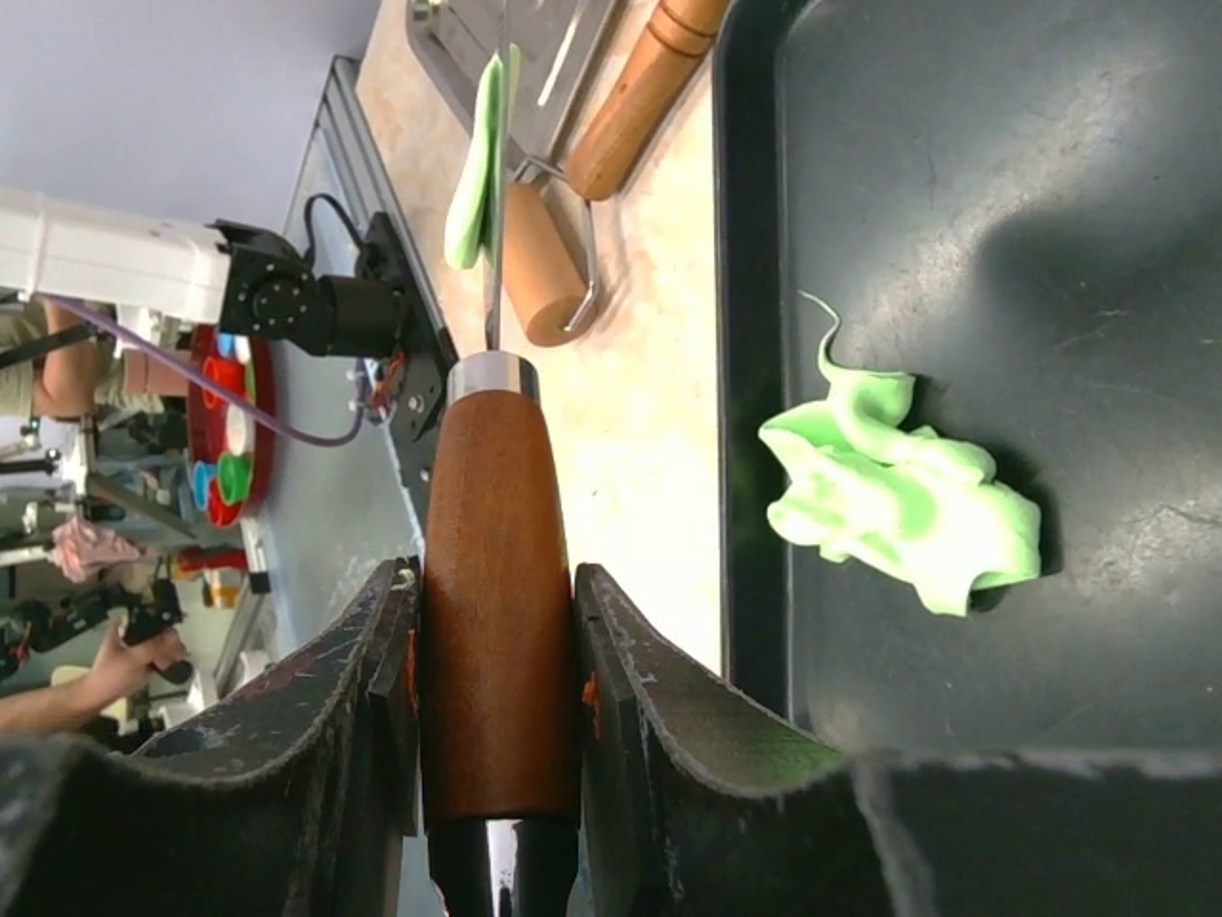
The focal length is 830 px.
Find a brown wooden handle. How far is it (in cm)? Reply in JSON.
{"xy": [661, 56], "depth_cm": 36.7}
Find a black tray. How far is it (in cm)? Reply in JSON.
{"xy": [1026, 172], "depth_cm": 25.9}
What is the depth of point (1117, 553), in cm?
23.9
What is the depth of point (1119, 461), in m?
0.24
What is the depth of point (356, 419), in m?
0.73
